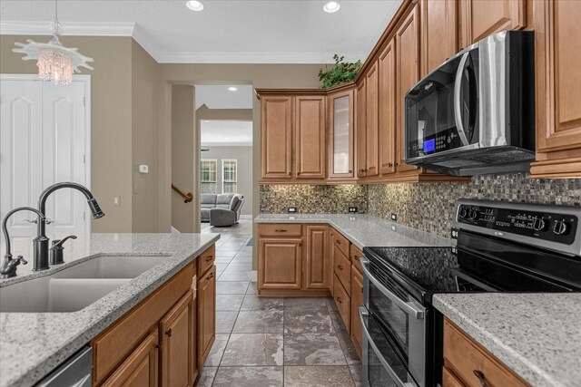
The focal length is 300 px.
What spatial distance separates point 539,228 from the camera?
47.1 inches

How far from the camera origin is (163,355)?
1.28m

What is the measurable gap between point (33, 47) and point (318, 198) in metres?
2.99

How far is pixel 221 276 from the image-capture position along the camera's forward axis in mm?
4258

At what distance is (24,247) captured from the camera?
1.68m

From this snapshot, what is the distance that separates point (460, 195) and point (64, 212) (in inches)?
152

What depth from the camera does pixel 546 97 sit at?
3.10 feet

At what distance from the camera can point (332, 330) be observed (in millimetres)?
2664

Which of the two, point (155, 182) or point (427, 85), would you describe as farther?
point (155, 182)

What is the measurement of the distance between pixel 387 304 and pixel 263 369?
3.88ft

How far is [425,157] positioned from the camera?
1592mm

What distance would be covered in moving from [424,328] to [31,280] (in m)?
1.50

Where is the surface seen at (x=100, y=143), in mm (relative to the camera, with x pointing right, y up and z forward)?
(-2126, 558, 3383)

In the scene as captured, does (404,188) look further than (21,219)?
No

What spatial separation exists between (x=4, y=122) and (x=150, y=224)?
1871 mm

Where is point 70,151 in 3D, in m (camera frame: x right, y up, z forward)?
(-2.45, 0.46, 3.37)

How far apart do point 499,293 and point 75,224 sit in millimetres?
3868

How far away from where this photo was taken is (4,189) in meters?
3.35

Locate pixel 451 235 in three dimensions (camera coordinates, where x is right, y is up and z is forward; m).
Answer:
(1.02, -0.26, 1.91)

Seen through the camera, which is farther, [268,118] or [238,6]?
[268,118]

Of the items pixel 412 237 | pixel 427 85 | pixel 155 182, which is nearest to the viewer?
pixel 427 85

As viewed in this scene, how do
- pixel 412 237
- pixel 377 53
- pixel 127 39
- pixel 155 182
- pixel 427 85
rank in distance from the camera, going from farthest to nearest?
pixel 155 182 → pixel 127 39 → pixel 377 53 → pixel 412 237 → pixel 427 85

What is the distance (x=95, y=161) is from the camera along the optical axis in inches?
133
